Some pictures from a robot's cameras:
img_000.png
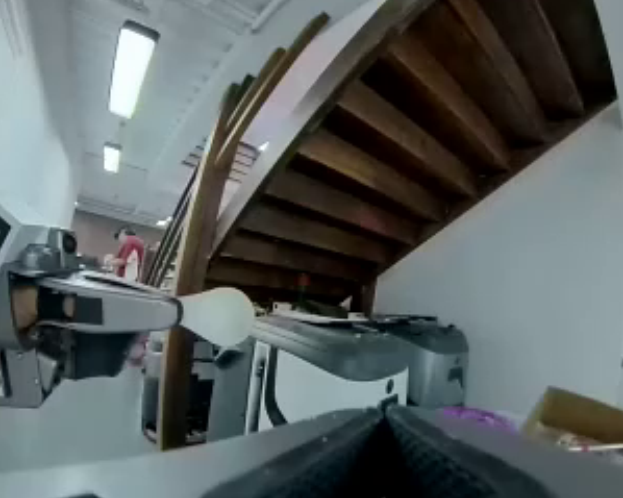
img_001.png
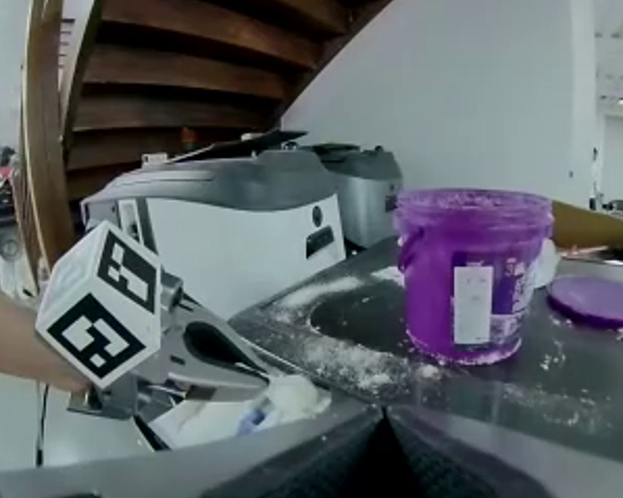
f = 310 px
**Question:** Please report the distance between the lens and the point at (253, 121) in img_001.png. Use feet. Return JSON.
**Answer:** {"value_ft": 6.6}

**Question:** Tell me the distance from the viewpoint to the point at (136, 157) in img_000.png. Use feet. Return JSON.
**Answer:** {"value_ft": 13.6}

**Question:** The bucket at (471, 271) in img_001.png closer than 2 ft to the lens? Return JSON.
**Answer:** {"value": true}

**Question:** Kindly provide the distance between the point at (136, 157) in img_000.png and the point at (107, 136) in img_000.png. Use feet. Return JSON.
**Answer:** {"value_ft": 1.9}

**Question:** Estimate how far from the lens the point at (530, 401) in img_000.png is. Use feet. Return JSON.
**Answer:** {"value_ft": 4.5}

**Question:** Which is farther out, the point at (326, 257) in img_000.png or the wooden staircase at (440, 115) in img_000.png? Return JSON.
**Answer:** {"value": "point at (326, 257) in img_000.png"}

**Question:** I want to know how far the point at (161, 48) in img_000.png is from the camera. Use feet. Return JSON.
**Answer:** {"value_ft": 6.5}

